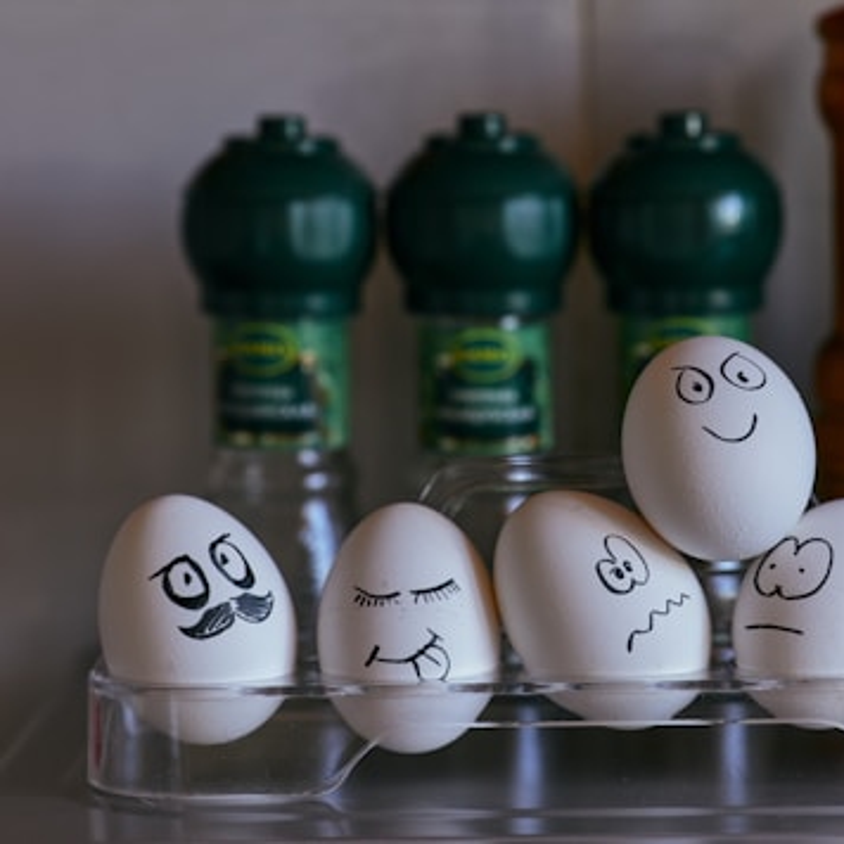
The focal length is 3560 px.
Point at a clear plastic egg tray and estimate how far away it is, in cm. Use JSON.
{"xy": [615, 750], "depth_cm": 84.9}
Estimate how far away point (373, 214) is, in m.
0.957
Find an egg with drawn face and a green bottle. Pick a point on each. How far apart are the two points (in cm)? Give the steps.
Egg with drawn face: at (195, 617), depth ≈ 80.2 cm
Green bottle: at (283, 337), depth ≈ 94.5 cm
Difference in the image plane ≈ 6.7 cm
Depth difference = 94.5 - 80.2 = 14.3 cm
Distance = √(difference in the image plane² + depth difference²) = √(6.7² + 14.3²) = 15.8 cm
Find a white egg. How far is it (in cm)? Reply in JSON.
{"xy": [408, 629], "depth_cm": 80.6}
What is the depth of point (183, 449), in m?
1.039
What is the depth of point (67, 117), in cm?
102.7
